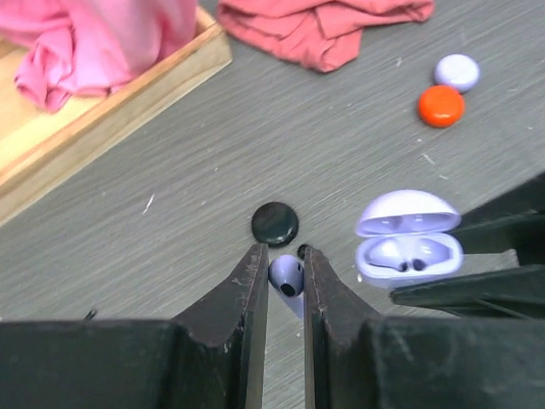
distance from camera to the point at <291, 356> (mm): 368
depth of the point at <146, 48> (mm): 435
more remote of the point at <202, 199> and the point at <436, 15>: point at <436, 15>
